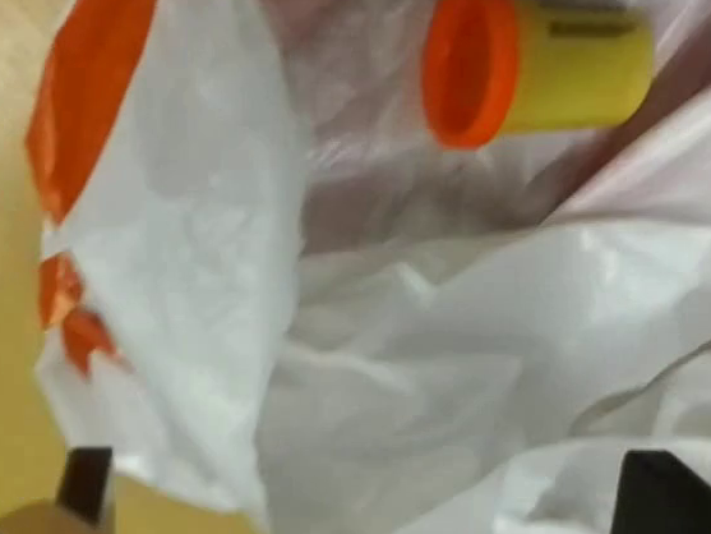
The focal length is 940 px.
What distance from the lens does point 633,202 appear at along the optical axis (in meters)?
0.346

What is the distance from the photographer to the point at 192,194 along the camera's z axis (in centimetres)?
22.3

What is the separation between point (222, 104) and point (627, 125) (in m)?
0.177

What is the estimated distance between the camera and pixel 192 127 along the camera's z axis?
0.223 meters

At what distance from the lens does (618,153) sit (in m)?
0.352

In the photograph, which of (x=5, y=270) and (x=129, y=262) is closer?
(x=129, y=262)

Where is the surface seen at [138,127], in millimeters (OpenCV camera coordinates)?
(-52, -33, 221)

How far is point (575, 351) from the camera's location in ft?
1.119

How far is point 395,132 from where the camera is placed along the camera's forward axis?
33.5cm

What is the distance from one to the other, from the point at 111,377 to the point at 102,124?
0.100 m

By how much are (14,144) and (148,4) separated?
0.116 meters

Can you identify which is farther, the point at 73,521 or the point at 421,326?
the point at 421,326

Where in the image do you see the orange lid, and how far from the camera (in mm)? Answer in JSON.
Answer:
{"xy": [472, 65], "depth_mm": 314}

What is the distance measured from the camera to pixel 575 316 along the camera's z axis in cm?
34.1

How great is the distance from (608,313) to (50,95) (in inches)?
8.24

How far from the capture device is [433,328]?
32.6cm

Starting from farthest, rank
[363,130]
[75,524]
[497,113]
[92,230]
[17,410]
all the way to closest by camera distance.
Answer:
[17,410] → [363,130] → [497,113] → [92,230] → [75,524]

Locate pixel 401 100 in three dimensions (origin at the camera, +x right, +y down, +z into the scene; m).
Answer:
(0.014, -0.056, 0.331)
